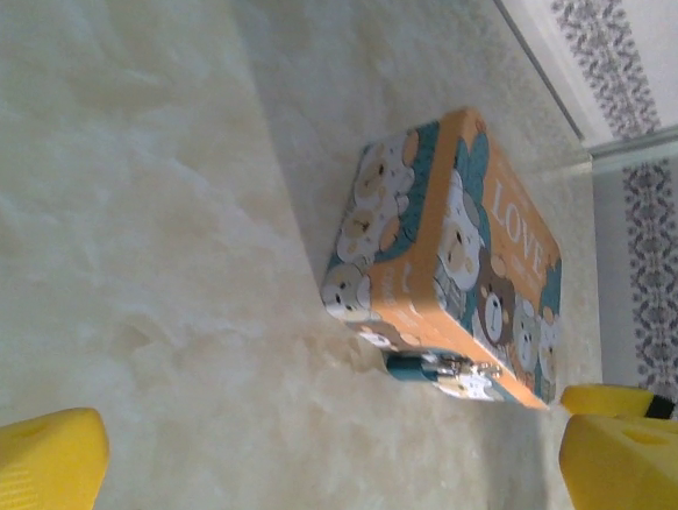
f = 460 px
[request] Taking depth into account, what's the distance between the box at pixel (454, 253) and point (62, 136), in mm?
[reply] 173 millimeters
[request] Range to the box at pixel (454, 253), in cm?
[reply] 22.4 centimeters
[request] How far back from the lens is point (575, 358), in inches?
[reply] 23.9 inches
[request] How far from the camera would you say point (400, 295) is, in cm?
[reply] 22.1 centimeters
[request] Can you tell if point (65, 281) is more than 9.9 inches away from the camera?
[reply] no
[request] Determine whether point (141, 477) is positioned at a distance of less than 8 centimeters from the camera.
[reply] no
